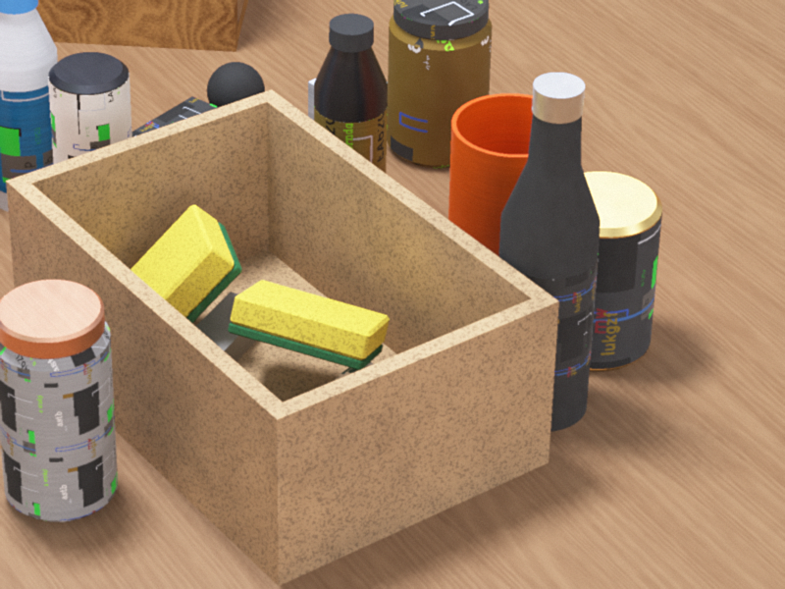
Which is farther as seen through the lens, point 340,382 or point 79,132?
point 79,132

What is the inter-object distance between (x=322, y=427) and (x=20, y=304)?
190 mm

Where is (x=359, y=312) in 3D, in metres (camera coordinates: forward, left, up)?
(1.646, 0.020, -0.011)

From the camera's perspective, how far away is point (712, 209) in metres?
1.863

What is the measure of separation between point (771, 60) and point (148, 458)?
0.675 metres

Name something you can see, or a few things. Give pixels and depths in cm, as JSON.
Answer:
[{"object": "bottle", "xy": [557, 234], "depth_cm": 156.7}]

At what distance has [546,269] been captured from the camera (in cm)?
157.8

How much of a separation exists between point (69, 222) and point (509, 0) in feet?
1.995

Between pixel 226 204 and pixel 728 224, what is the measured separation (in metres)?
0.356

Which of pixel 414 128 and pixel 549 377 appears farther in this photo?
pixel 414 128

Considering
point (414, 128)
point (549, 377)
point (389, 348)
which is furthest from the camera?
point (414, 128)

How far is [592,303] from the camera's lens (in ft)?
5.293

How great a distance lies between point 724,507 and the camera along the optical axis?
5.214 ft

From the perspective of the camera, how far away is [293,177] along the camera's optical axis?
5.714 feet

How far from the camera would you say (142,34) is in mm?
2034

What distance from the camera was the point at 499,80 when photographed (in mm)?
2007

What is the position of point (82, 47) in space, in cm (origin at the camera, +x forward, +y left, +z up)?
(203.7, 23.8, 19.0)

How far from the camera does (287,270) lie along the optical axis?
1784 millimetres
